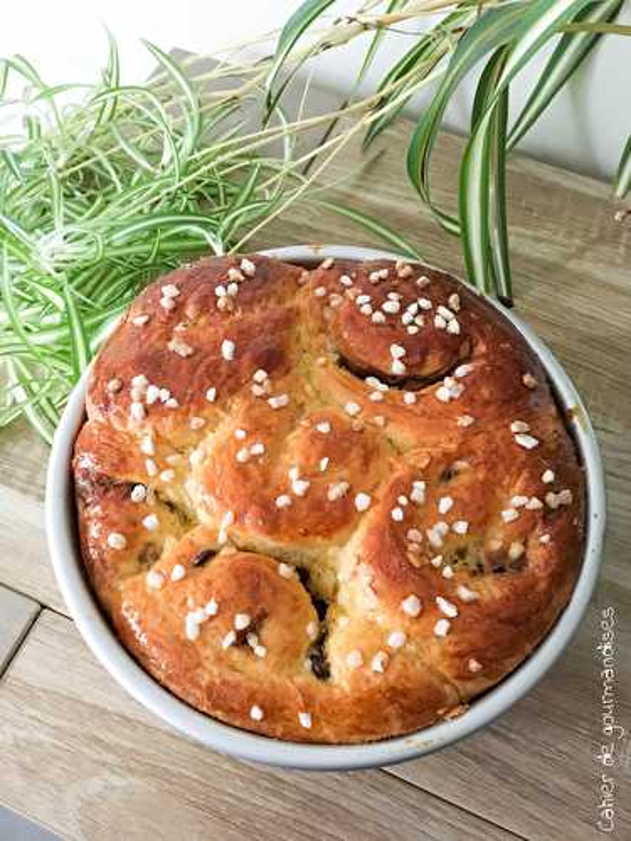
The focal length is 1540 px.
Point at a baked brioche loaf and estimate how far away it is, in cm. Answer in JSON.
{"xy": [327, 493], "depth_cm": 65.6}
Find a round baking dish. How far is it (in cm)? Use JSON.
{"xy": [303, 751], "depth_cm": 62.7}
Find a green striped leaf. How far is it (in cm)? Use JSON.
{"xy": [487, 185], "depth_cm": 78.5}
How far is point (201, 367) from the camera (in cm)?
68.2
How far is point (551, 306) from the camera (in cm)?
83.9
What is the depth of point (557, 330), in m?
0.831
